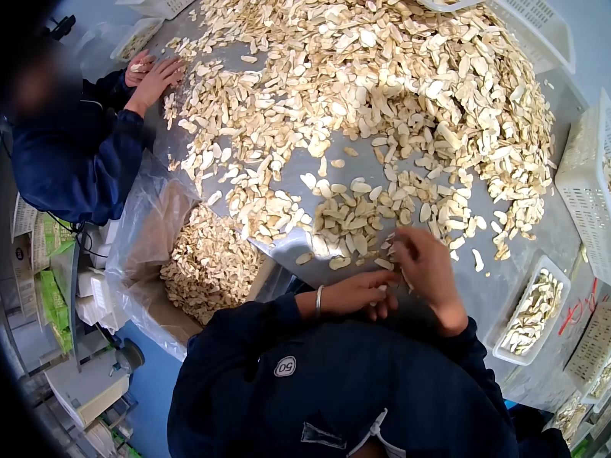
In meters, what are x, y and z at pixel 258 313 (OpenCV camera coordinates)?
(-0.081, 0.140, 0.367)

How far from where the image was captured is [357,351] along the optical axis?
0.23 metres

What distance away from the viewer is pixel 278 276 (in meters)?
0.55

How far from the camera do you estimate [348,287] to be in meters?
0.34

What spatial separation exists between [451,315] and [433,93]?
1.182 feet

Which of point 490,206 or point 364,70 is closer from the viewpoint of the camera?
point 364,70

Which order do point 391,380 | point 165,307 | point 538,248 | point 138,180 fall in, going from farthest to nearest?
point 165,307 > point 138,180 > point 538,248 > point 391,380

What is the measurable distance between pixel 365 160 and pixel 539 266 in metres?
0.51

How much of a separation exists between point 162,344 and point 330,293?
56.1 centimetres

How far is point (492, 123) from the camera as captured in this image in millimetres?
288

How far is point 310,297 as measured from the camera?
350 millimetres

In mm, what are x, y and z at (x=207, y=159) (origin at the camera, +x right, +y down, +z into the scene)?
(-207, -139, 438)

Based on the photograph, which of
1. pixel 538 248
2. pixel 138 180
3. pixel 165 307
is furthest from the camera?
pixel 165 307

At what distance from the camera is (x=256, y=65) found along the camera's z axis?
0.44 meters

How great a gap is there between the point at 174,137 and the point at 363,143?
0.42 meters

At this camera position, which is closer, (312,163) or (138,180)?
(312,163)

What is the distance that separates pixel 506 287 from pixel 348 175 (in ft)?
1.42

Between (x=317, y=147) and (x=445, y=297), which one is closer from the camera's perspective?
(x=445, y=297)

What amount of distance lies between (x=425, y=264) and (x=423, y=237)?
41 millimetres

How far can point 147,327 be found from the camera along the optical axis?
55.5cm

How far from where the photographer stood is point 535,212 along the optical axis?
33.8cm

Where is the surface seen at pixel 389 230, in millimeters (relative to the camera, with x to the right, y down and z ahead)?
(147, 3, 393)

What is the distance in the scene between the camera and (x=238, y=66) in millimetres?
444
